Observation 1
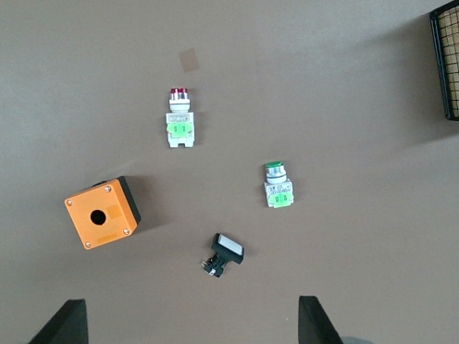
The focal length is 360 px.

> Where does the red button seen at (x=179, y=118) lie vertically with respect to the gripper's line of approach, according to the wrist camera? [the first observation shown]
Moving 10.4 cm up aligns it.
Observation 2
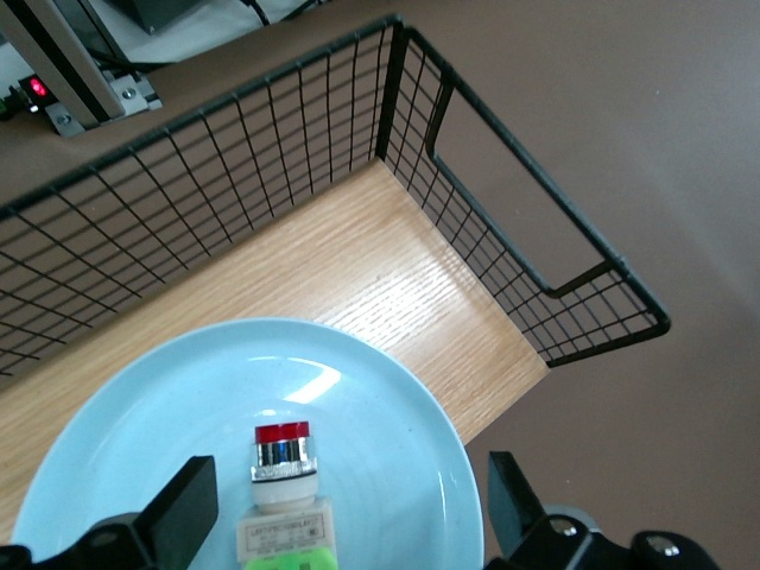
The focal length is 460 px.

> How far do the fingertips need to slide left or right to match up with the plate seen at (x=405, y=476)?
Just about 2.0 cm right.
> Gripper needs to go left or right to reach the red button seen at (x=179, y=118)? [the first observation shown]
The red button seen at (x=179, y=118)? left.
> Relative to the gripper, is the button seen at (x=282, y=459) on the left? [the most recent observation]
yes
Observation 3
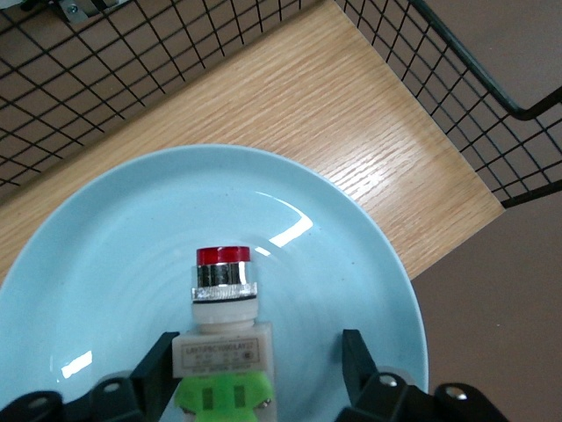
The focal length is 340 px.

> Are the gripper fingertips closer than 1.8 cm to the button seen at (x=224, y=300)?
no
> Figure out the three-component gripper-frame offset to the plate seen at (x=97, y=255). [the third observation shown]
You'd move 7.9 cm left, 4.3 cm up and 0.2 cm forward.
